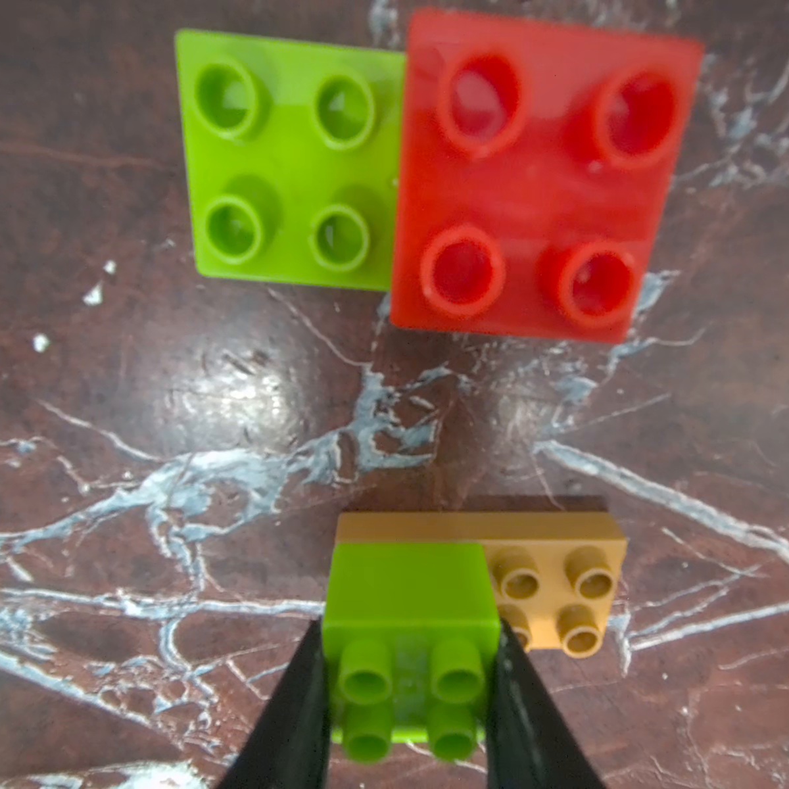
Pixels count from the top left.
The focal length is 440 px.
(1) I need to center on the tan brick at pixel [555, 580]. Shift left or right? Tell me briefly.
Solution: Easy: right.
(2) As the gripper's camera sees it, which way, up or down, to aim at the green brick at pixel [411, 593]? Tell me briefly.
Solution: Up, in its own frame.
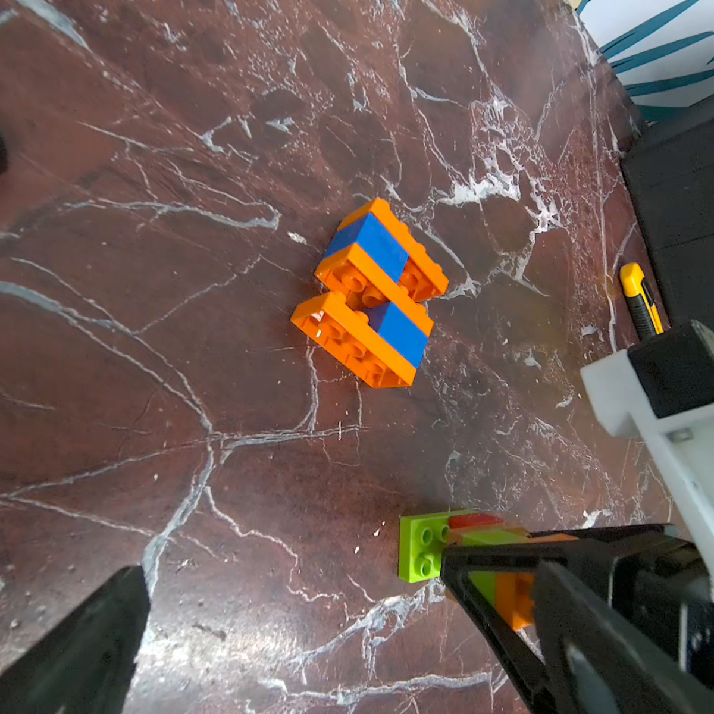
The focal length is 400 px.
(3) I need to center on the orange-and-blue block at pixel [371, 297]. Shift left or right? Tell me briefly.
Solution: Easy: right.
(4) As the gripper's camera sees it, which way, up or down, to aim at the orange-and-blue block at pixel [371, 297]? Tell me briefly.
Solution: Up, in its own frame.
